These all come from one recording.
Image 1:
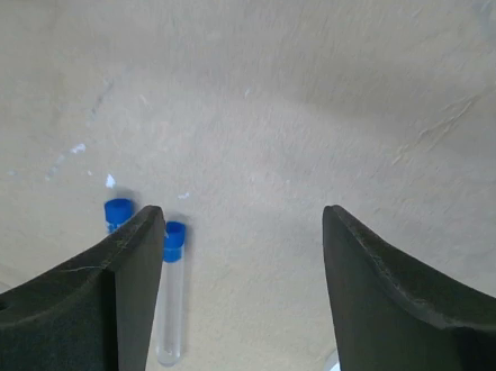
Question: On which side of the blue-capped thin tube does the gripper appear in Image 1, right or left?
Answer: right

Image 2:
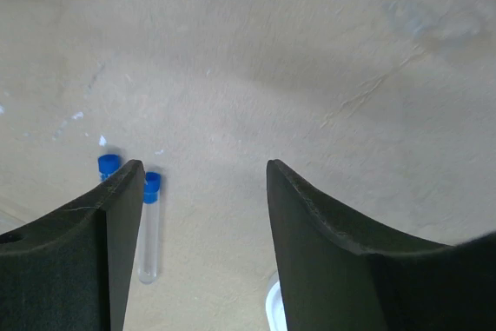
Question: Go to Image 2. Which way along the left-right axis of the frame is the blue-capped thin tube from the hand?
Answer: left

